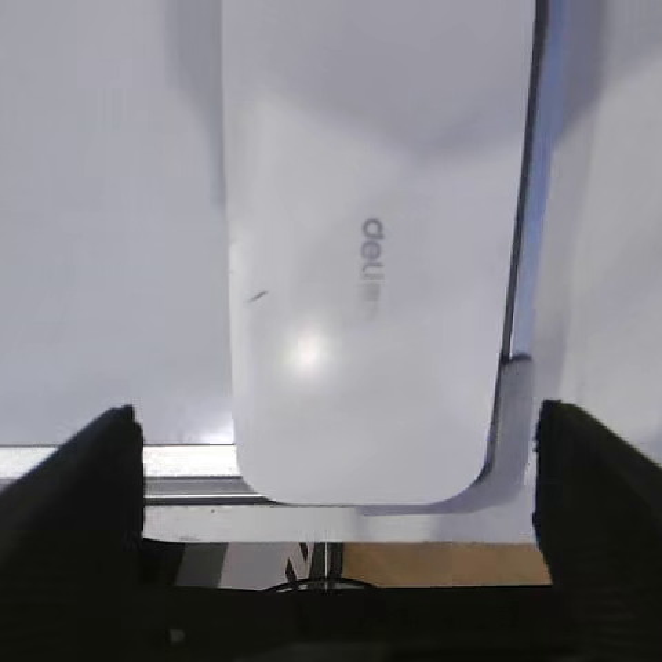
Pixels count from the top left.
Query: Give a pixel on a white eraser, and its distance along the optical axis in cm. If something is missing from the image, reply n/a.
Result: (377, 248), 14.2 cm
